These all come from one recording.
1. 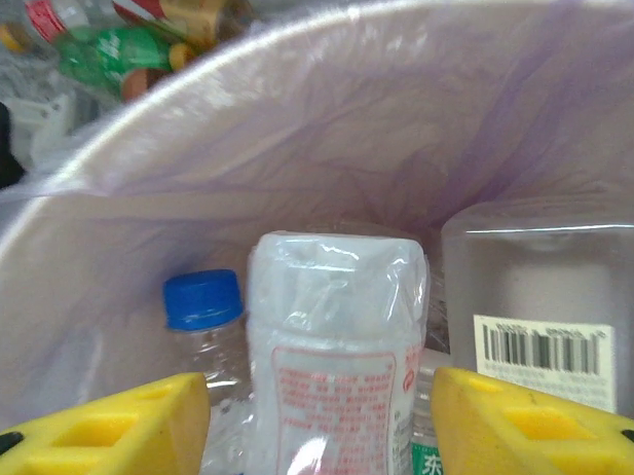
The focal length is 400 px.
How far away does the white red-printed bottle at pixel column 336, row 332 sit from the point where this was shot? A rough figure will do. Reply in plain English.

4 inches.

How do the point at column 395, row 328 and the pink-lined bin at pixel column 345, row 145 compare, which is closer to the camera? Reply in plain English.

the point at column 395, row 328

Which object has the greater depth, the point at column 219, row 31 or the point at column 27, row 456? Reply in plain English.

Looks like the point at column 219, row 31.

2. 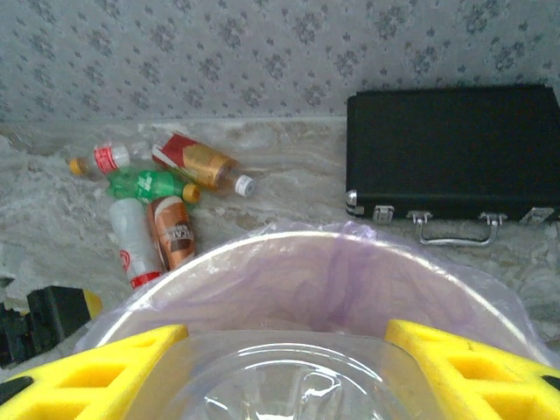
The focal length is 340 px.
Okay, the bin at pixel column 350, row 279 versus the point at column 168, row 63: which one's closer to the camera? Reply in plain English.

The bin at pixel column 350, row 279 is closest.

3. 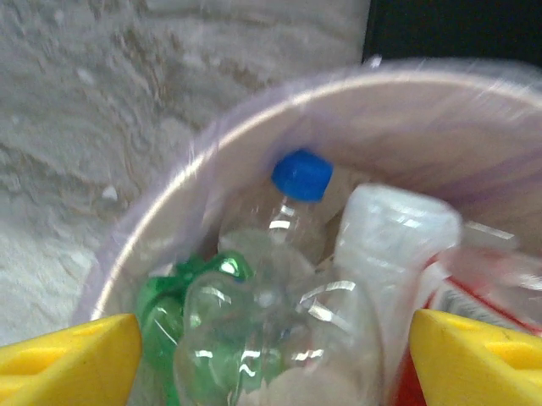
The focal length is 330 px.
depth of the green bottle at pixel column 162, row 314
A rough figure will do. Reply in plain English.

It's about 6 inches away.

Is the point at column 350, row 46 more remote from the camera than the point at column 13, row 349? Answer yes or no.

Yes

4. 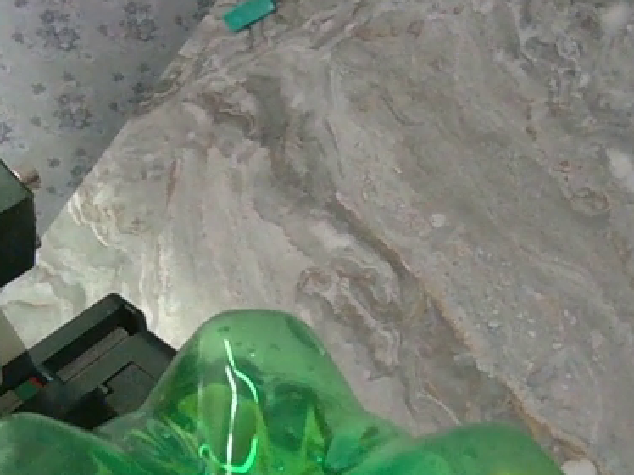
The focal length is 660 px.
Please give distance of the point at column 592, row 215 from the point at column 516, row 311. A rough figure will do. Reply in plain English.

About 3 inches.

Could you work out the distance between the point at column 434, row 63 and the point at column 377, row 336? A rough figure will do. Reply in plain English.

~8 inches

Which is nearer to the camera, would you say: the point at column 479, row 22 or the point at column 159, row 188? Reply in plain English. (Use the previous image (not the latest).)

The point at column 159, row 188 is closer.

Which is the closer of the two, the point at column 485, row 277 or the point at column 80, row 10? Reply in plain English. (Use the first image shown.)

Pretty sure it's the point at column 485, row 277.

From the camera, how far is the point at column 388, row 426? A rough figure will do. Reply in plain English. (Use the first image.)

The depth is 5 inches.

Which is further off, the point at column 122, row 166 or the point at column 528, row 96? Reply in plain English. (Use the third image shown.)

The point at column 122, row 166, I'd say.

